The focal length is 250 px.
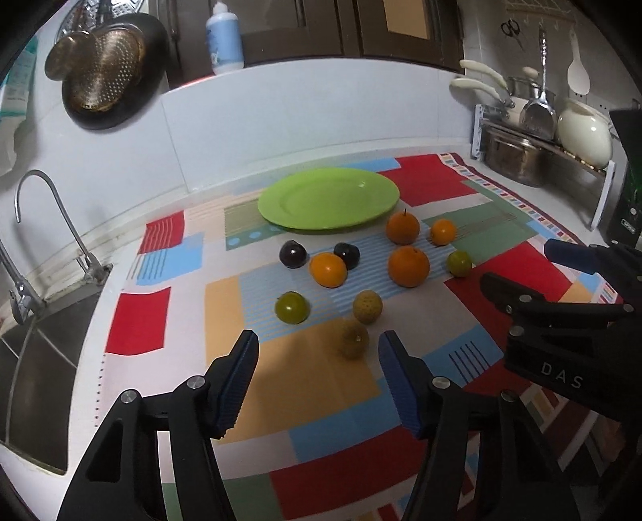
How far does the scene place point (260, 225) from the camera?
34.9cm

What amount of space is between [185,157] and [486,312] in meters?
0.498

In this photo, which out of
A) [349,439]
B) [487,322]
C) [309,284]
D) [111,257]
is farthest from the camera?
[111,257]

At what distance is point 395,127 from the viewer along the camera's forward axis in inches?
17.92

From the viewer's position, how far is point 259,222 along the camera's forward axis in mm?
355

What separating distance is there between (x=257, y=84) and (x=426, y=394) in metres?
0.466

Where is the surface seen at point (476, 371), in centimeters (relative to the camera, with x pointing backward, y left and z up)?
(-15.3, -12.4, -7.8)

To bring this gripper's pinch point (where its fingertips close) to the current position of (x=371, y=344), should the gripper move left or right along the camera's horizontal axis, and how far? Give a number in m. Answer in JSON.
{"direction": "right", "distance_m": 0.043}

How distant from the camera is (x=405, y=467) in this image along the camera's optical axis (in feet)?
0.371

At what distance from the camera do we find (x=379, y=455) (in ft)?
0.403

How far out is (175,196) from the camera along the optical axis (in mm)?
397

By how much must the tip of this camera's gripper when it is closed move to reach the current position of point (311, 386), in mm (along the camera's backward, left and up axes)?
(-37, 5, -49)

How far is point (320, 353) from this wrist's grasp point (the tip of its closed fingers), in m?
0.065

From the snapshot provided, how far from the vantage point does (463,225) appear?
300 mm

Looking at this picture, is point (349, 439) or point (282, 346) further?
point (282, 346)

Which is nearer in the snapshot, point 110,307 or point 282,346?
point 282,346

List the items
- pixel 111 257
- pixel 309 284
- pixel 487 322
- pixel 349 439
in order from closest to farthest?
pixel 349 439, pixel 487 322, pixel 309 284, pixel 111 257

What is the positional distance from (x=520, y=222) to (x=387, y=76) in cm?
37.9

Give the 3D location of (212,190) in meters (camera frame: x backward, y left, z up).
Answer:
(-0.407, 0.195, 0.151)

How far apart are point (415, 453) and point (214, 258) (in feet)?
1.003

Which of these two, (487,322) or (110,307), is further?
(110,307)

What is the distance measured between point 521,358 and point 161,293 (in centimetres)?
33.9

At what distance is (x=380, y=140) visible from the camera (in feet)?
1.531

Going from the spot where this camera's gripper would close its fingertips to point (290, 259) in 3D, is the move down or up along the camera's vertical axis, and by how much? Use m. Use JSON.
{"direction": "up", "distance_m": 0.049}

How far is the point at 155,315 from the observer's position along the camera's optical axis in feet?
0.769

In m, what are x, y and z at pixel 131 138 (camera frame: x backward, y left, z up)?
(-0.293, 0.331, 0.237)

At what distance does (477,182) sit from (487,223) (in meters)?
0.183
